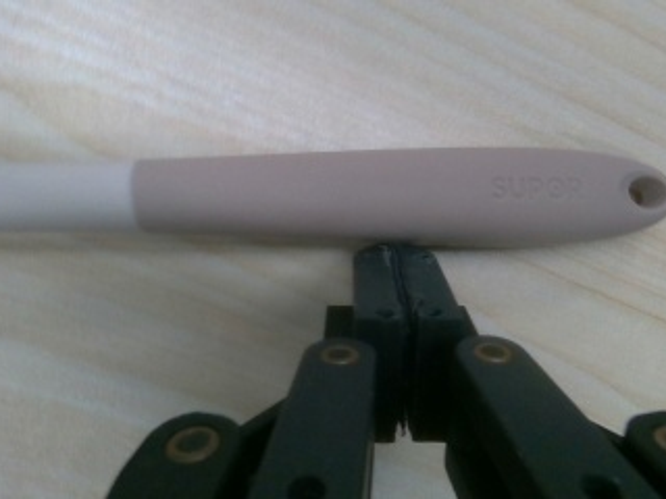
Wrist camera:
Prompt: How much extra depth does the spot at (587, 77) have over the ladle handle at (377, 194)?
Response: Approximately 3.3 cm.

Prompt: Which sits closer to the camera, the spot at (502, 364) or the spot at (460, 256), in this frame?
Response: The spot at (502, 364) is nearer.

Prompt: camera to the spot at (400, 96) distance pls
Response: It's roughly 11.7 cm from the lens.

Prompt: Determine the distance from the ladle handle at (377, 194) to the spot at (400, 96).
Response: Close to 4.0 cm.

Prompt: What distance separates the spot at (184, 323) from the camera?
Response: Around 11.3 cm.

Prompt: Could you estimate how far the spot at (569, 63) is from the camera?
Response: It's 12.3 cm away.

